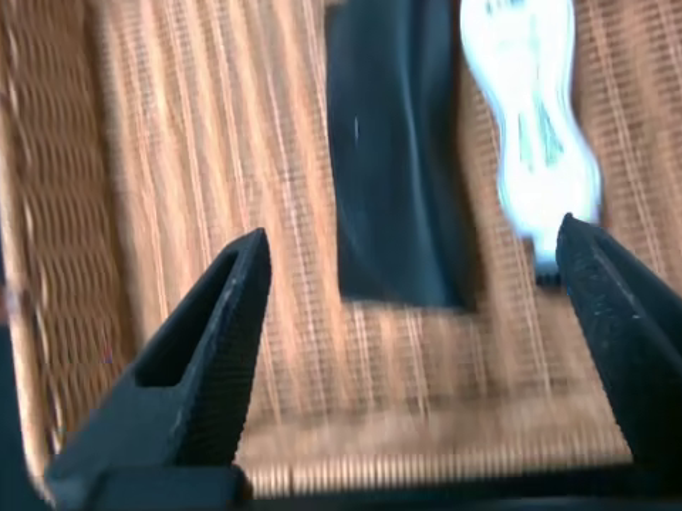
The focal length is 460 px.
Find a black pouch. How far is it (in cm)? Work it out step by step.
Pixel: (405, 254)
Opposite edges: (331, 159), (453, 150)
Size in pixels = √((453 − 331)² + (159 − 150)²) = 122 px
Physical size ≈ 6.5 cm
Depth = focal length × physical size ÷ size in pixels = 460 × 6.5 ÷ 122 = 24.5 cm
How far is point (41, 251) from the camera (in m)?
0.230
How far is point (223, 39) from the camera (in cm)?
27.0
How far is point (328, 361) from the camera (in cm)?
24.9
